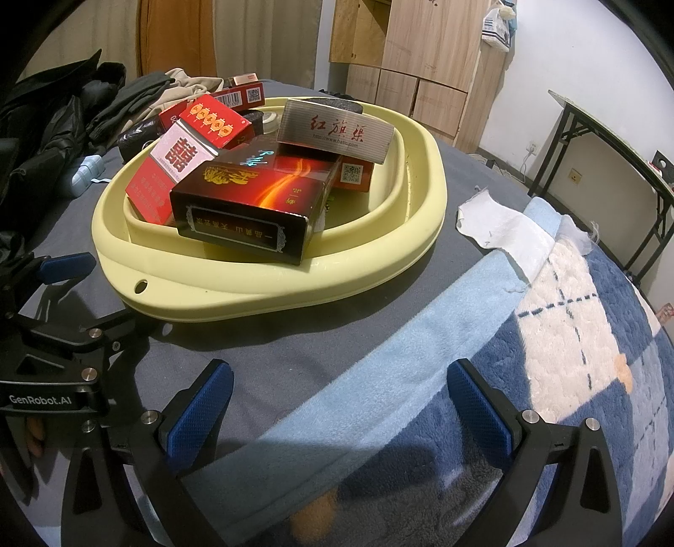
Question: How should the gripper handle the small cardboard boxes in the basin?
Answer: Grasp each box gently by its opposite sides to avoid crushing the cardboard.

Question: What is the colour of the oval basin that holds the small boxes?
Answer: Pale yellow

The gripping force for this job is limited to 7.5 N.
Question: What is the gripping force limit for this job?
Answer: The gripping force limit is 7.5 N.

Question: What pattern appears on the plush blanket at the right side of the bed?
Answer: A checkered pattern with dashed lines

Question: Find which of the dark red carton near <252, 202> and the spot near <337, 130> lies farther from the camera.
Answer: the spot near <337, 130>

